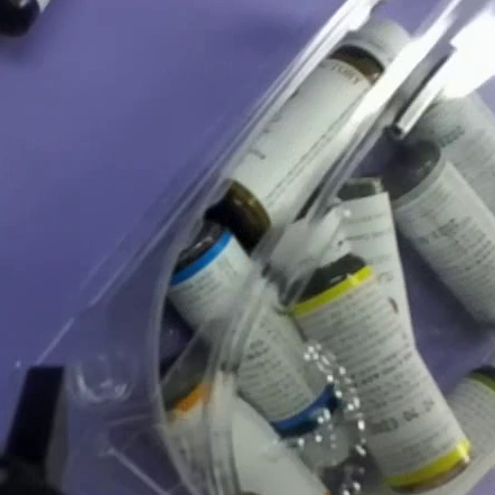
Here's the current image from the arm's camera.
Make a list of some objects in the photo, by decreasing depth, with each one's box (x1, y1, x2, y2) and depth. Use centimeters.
- small white labeled bottle: [331, 177, 412, 330], 23.2 cm
- small white labeled bottle: [168, 222, 336, 435], 22.1 cm
- small white labeled bottle: [209, 44, 383, 250], 22.0 cm
- small white labeled bottle: [293, 253, 469, 492], 21.4 cm

